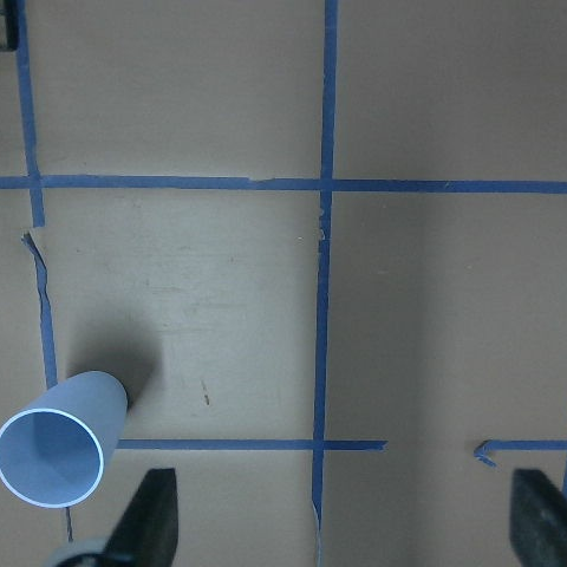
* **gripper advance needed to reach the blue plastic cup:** 278 millimetres.
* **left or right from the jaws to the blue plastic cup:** Left.
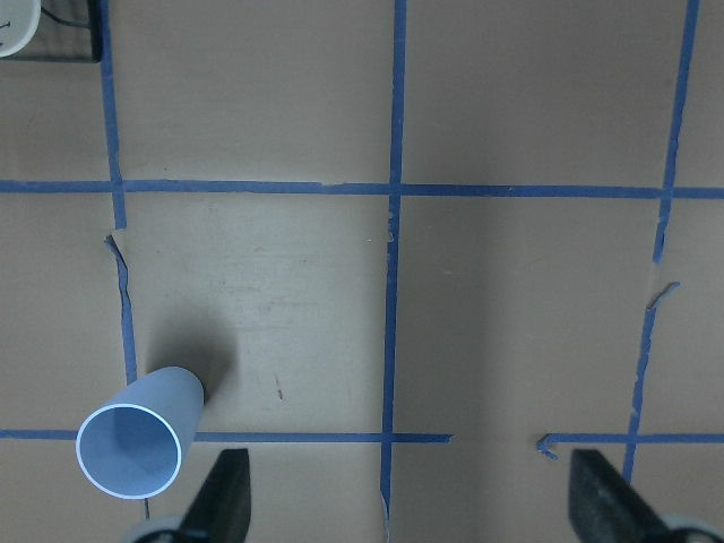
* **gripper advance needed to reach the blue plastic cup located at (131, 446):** 273 millimetres.
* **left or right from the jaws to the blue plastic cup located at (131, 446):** Left.
